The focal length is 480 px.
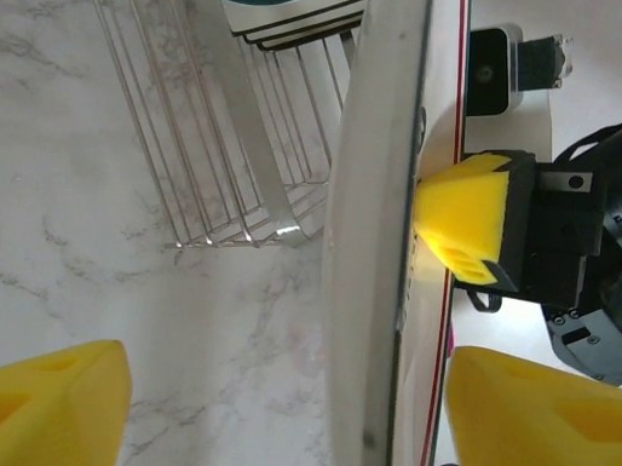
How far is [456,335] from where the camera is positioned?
79.9 cm

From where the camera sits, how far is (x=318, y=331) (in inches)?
21.29

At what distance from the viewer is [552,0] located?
24.66 inches

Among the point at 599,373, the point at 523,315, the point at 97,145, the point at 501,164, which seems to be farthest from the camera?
the point at 523,315

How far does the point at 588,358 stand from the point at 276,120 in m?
0.391

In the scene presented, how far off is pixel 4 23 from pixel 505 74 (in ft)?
0.847

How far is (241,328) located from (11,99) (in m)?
0.238

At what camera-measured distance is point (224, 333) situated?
0.369m

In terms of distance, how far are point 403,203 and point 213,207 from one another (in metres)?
0.320

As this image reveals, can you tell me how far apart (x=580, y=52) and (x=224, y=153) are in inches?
20.05

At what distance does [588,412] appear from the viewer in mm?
74

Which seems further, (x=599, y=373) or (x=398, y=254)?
(x=599, y=373)

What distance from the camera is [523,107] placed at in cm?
24.9

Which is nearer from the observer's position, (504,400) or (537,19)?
(504,400)

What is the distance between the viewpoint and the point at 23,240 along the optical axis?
0.738 feet

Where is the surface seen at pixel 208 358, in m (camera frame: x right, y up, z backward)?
(-0.075, -0.092, -0.344)

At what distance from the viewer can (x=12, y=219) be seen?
0.727 ft

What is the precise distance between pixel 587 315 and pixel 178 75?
0.341 meters

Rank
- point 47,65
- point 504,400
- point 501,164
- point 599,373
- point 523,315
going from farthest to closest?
point 523,315 > point 599,373 > point 47,65 > point 501,164 > point 504,400

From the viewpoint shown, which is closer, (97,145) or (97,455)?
(97,455)

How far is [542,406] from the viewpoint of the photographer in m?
0.071

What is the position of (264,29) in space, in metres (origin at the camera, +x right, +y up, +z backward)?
(-0.043, 0.186, -0.427)

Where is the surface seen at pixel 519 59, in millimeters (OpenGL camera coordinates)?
(100, 83, -230)
